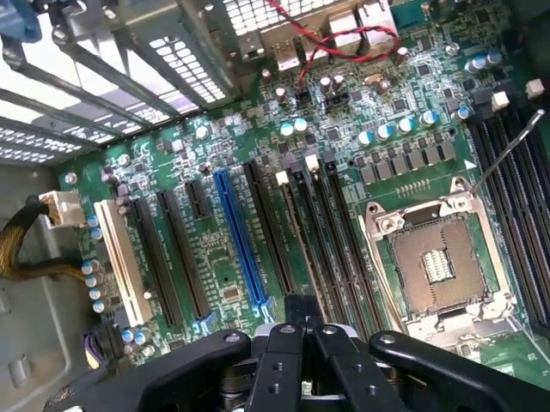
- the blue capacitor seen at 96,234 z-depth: 0.23 m
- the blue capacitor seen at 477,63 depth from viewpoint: 0.20 m
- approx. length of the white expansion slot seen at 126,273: 0.08 m
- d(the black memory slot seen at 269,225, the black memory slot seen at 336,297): 0.06 m
